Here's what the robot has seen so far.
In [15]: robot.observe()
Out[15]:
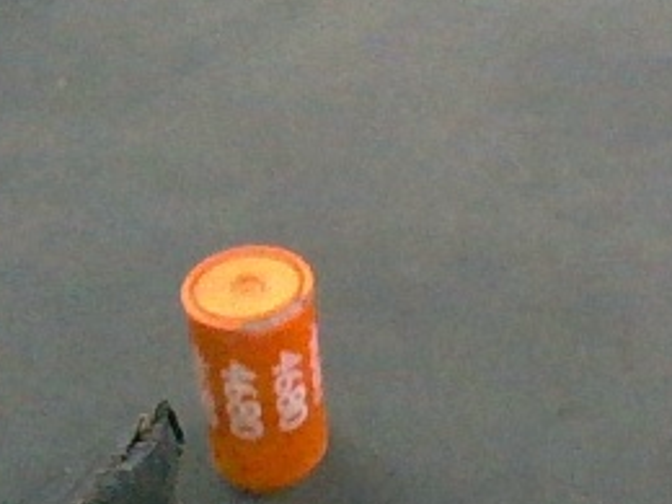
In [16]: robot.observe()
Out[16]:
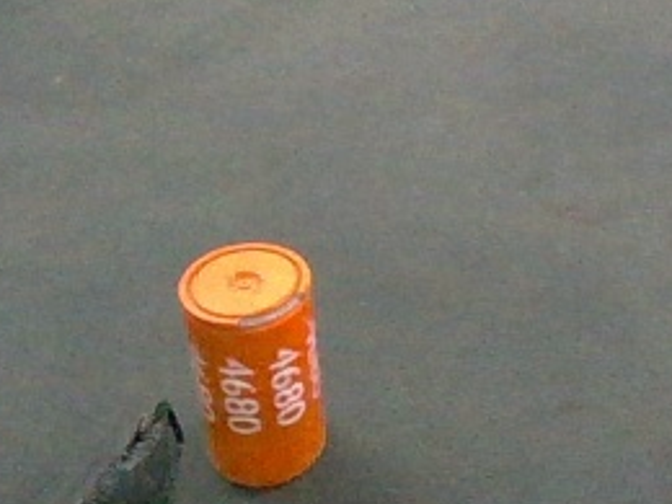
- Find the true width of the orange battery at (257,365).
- Approximately 4.3 centimeters.
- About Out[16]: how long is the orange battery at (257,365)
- Approximately 9.1 centimeters.
